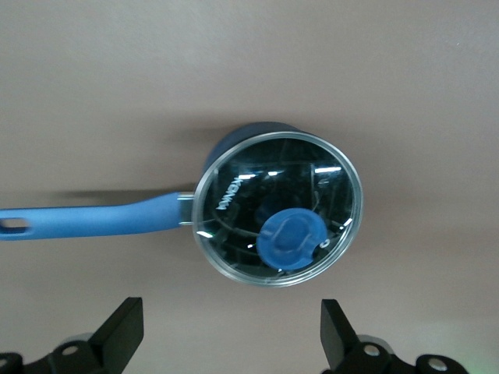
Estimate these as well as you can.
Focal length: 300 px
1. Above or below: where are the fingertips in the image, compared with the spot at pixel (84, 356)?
above
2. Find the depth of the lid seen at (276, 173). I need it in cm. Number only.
28.4
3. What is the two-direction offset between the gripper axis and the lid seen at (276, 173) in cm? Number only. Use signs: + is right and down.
3.3, -6.7
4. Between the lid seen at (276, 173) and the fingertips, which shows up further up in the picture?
the lid seen at (276, 173)
